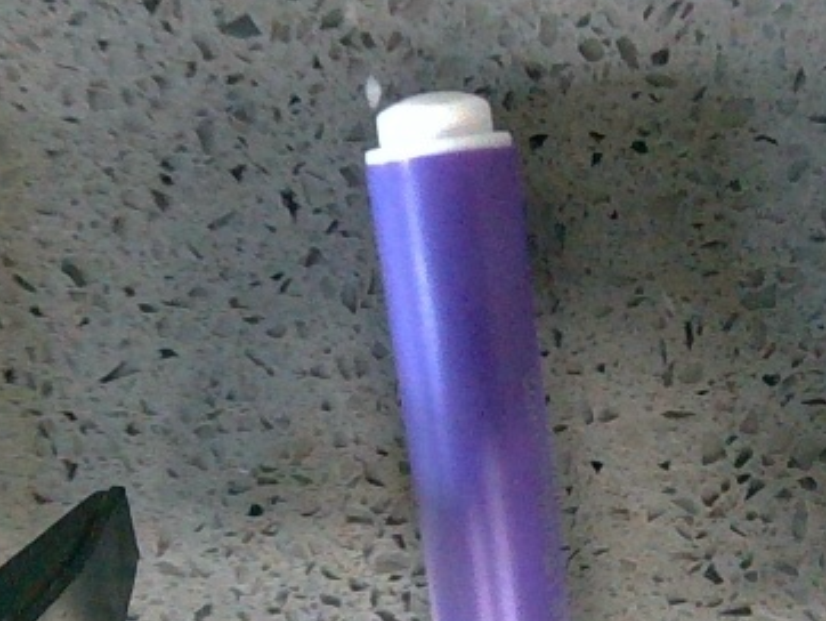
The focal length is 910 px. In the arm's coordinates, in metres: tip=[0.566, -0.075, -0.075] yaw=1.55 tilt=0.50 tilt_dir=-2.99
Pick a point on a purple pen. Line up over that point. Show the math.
Purple pen: pixel (482, 496)
Where the gripper would land: (480, 517)
Offset right in the picture ≈ 0.000 m
Offset up in the picture ≈ 0.003 m
Picture right, in the arm's axes = (cos(yaw), sin(yaw)) = (cos(1.55), sin(1.55)) = (0.021, 1.000)
Picture up, in the arm's axes = (-sin(yaw), cos(yaw)) = (-1.000, 0.021)
Move = offset right · picture right + offset up · picture up = 0.000 · (0.021, 1.000) + 0.003 · (-1.000, 0.021) = (-0.003, 0.000) m
Goal = tip + move = (0.566, -0.075) + (-0.003, 0.000) = (0.563, -0.075) m
Distance to move = √((-0.003)² + 0.000²) = 0.003 m
Lined up to begin with (within 0.02 m)? 0.003 < 0.02, so yes
